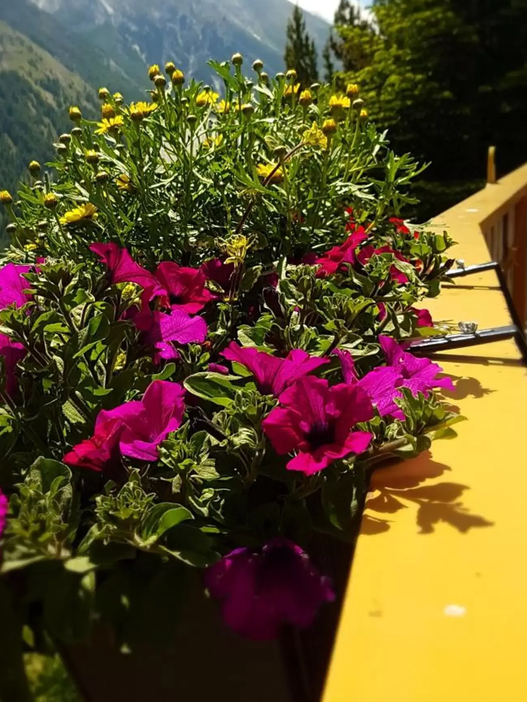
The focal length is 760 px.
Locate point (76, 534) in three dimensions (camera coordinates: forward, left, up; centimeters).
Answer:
(70, 17, -16)

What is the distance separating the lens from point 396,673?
492 millimetres

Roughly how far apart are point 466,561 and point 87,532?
341 millimetres

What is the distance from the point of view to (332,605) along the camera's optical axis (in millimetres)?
876

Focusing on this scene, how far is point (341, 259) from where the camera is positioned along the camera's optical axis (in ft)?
3.64

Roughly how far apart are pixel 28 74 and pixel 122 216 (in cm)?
36

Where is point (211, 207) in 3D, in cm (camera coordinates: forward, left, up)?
(129, 9, 25)

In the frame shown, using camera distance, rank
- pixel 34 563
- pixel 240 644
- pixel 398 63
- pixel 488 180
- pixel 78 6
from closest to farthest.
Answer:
pixel 34 563
pixel 240 644
pixel 78 6
pixel 488 180
pixel 398 63

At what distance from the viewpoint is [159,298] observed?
1000 millimetres

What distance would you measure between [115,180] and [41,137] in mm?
244

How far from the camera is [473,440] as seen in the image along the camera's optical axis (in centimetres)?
81

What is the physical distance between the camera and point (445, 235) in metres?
1.18

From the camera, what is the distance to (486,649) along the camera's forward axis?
50 cm

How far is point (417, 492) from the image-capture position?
0.72 meters

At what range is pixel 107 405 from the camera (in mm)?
818

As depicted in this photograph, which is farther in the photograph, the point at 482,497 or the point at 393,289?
the point at 393,289

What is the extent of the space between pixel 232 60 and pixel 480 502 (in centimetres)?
93

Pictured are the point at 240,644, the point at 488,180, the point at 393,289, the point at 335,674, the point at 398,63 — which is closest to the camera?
the point at 335,674

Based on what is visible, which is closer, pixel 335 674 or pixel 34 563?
pixel 335 674

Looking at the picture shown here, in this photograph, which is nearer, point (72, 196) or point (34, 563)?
point (34, 563)

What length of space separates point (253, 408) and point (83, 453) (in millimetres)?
163

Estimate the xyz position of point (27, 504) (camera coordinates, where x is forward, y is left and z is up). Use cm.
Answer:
(65, 20, -13)

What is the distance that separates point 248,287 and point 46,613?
1.81 feet
